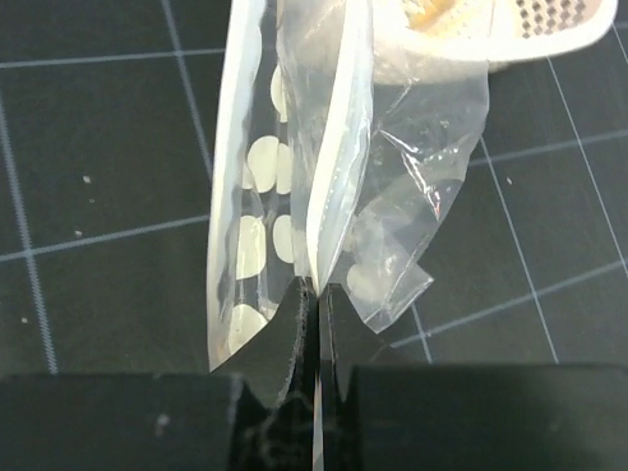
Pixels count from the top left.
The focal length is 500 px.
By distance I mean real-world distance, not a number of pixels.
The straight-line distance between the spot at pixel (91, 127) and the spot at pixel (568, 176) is 36.0cm.
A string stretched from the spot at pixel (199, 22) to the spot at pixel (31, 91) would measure 11.1cm.
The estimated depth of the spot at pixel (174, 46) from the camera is 31.8cm.
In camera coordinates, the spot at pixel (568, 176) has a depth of 40.8cm.
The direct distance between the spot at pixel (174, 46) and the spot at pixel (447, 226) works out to 21.9cm.
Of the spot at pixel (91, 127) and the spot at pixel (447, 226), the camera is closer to the spot at pixel (91, 127).
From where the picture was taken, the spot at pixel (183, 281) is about 28.7cm away.
